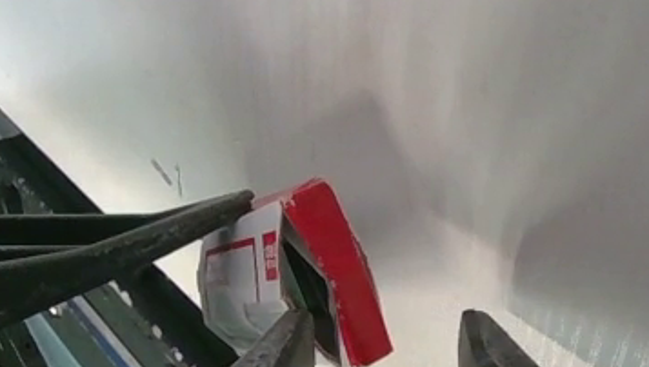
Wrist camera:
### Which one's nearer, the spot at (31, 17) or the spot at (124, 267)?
The spot at (124, 267).

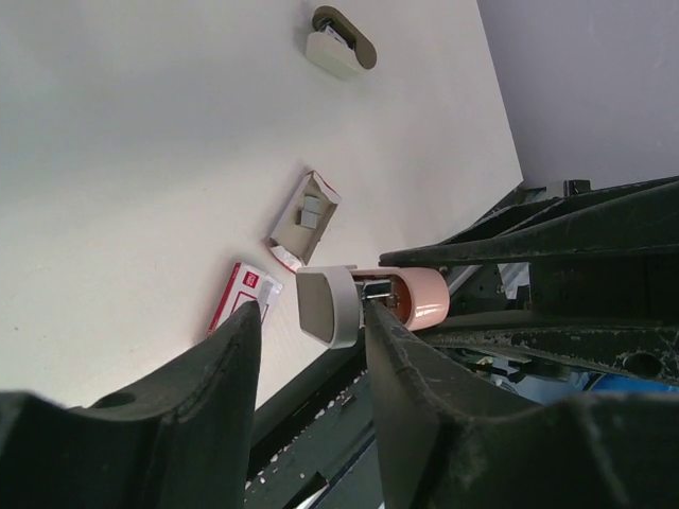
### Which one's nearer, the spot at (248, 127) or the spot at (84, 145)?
The spot at (84, 145).

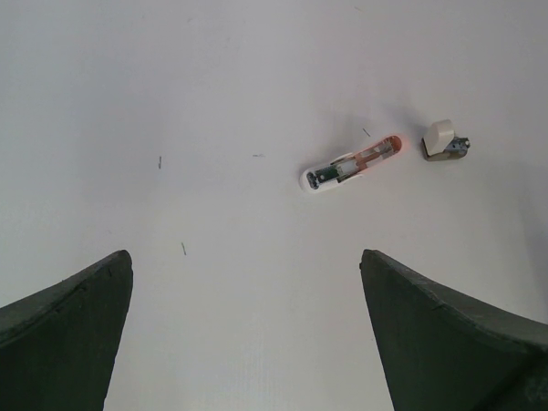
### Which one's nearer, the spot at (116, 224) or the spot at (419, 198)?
The spot at (116, 224).

